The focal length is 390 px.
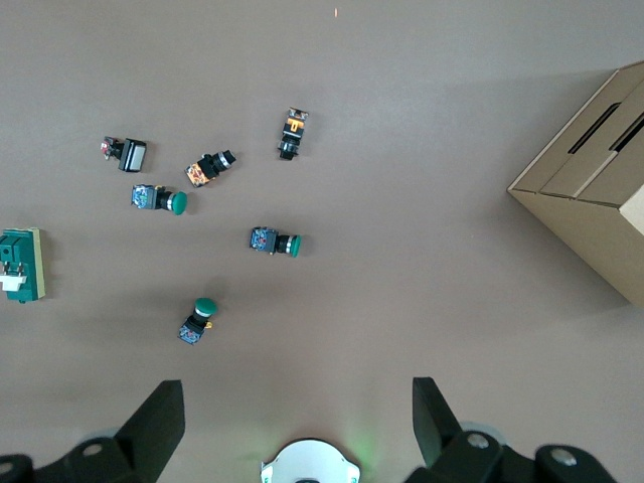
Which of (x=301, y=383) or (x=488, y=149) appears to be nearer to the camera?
(x=488, y=149)

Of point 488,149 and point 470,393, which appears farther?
point 470,393

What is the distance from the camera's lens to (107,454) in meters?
0.10

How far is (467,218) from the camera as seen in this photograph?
0.65 m

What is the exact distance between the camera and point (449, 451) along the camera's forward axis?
10.3 cm

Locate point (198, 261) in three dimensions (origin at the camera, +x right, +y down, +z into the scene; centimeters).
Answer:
(-21.5, 3.1, 66.5)

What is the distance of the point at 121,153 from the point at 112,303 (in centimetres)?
26.4

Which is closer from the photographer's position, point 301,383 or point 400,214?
point 400,214

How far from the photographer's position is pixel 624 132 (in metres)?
0.47

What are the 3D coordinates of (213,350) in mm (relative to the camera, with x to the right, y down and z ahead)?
(-199, 194, 700)

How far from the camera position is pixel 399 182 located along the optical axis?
0.64 m

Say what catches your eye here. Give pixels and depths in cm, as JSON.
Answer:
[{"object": "switch", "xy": [19, 266], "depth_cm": 62.8}]

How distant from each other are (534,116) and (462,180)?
148mm

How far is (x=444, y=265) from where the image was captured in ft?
2.17

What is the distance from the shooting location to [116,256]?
66.5cm

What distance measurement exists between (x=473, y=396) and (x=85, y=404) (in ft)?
2.38

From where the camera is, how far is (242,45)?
23.35 inches

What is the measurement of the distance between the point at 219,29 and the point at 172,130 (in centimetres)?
17.0
